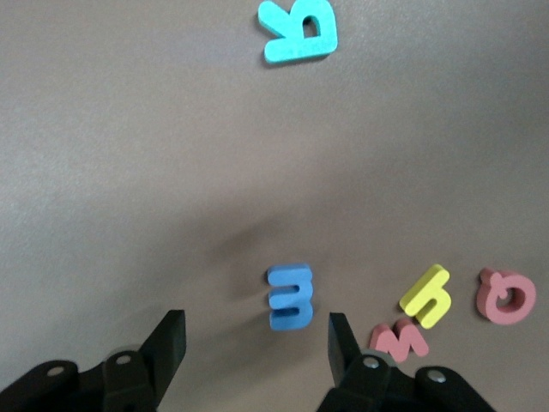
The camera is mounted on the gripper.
If the teal foam B-like letter at x=292, y=46 were picked up and set down at the pink-red letter at x=496, y=287, it would have traveled across the image to the right.
Considering only the image's vertical axis, the way the teal foam B-like letter at x=292, y=46 lies from the pink-red letter at x=496, y=287 is up.
